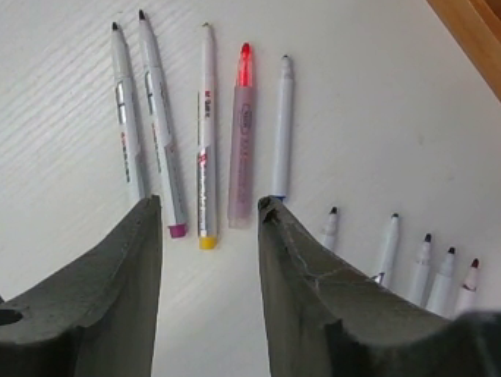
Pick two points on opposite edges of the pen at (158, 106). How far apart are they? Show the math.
True size ≈ 13.2 cm
Edge pixels: (144, 13), (179, 236)
Size in pixels = √((179 - 144)² + (236 - 13)²) = 226 px
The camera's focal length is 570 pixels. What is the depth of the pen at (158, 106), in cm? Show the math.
Distance from the camera = focal length × true size / size in pixels = 570 × 13.2 / 226 = 33.3 cm
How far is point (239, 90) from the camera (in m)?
0.324
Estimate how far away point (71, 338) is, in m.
0.062
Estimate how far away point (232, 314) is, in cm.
32.9
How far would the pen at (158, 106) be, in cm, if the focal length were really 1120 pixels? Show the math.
Distance from the camera = focal length × true size / size in pixels = 1120 × 13.2 / 226 = 65.4 cm
